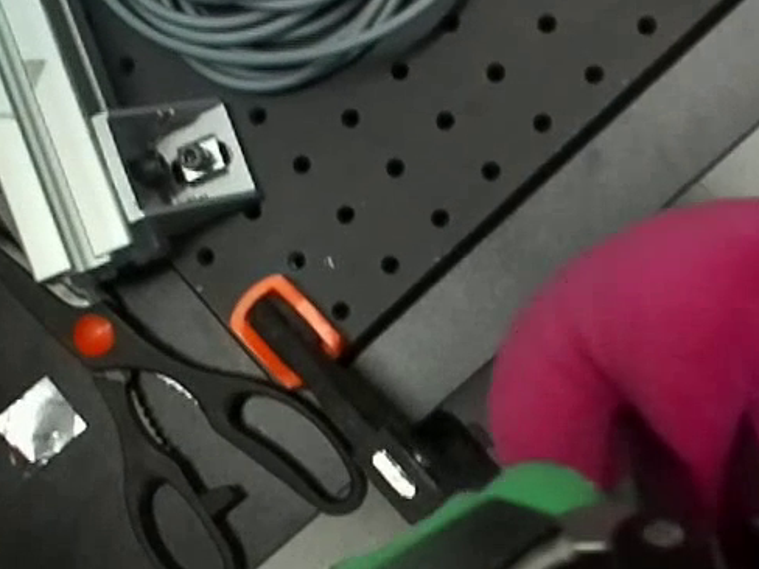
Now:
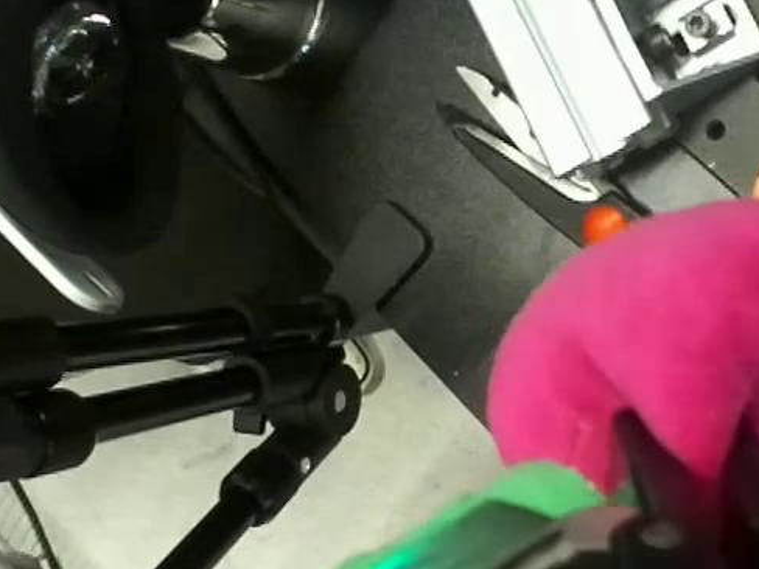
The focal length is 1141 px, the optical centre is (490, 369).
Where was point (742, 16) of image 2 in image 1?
[235, 156]
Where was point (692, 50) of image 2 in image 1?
[188, 180]
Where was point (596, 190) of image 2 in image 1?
[90, 298]
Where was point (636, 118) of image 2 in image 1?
[121, 237]
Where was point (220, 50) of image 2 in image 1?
out of view
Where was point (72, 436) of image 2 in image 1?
out of view
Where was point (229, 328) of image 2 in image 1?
out of view
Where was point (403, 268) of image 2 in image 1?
out of view
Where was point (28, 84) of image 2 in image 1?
out of view
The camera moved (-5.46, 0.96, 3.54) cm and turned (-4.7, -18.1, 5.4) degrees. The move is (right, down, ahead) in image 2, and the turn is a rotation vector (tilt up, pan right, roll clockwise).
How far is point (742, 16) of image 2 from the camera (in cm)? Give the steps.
Same point in image 1: (235, 156)
Lens distortion: small
Corrected for the turn = (235, 156) rotated by (4.7, 18.1, -5.4) degrees = (575, 71)
Parallax in x = 575 - 742 = -167 px
Pixels from centre = 575 - 490 = 85 px
Depth = (focal length * move right - pixels from centre * move ahead) / parallax = (1141 * (-5.46) - 85 * 3.54) / (-167) = (-6229.86 - 300.9) / (-167) = -6530.76 / (-167) = 39.1 cm
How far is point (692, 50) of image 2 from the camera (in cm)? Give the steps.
Same point in image 1: (188, 180)
Lens distortion: small
Corrected for the turn = (188, 180) rotated by (4.7, 18.1, -5.4) degrees = (533, 102)
Parallax in x = 533 - 692 = -159 px
Pixels from centre = 533 - 490 = 43 px
Depth = (focal length * move right - pixels from centre * move ahead) / parallax = (1141 * (-5.46) - 43 * 3.54) / (-159) = (-6229.86 - 152.22) / (-159) = -6382.08 / (-159) = 40.1 cm
